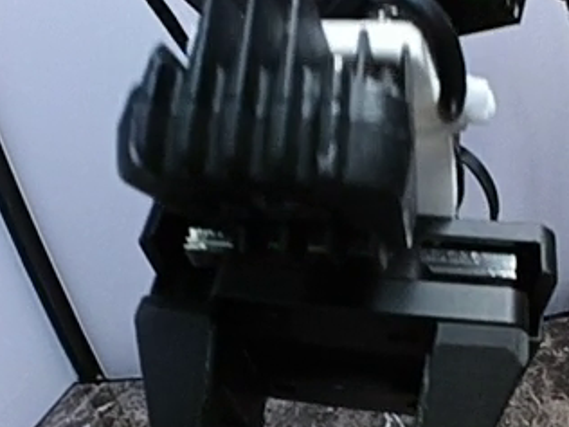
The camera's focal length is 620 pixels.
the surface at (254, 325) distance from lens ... 5.7 inches
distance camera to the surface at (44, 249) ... 35.8 inches
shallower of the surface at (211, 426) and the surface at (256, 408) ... the surface at (211, 426)
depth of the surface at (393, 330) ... 5.3 inches
